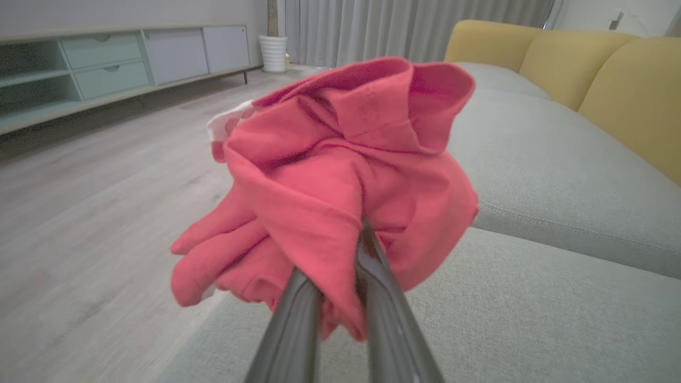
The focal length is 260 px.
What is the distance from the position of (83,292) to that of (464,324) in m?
0.876

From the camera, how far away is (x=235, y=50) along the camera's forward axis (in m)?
2.202

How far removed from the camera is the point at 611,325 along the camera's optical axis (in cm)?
23.5

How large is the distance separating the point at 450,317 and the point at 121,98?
6.477ft

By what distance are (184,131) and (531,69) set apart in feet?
7.987

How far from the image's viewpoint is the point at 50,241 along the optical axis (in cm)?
75.7

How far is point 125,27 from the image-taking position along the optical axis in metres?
1.371

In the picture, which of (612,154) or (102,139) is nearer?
(612,154)

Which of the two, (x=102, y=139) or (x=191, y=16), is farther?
(x=191, y=16)

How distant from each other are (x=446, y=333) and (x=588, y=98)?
4.991 feet

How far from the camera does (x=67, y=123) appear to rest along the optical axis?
4.928ft

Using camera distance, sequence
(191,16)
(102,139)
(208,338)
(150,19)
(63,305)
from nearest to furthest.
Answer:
(208,338) < (63,305) < (102,139) < (150,19) < (191,16)

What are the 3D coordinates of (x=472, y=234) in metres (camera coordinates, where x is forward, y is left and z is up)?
(0.351, -0.178, -0.042)

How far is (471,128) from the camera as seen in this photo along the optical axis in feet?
2.566

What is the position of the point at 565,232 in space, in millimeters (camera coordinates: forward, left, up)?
(444, -396, -51)

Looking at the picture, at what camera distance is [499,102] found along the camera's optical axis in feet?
3.302

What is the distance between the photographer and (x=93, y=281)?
0.662m

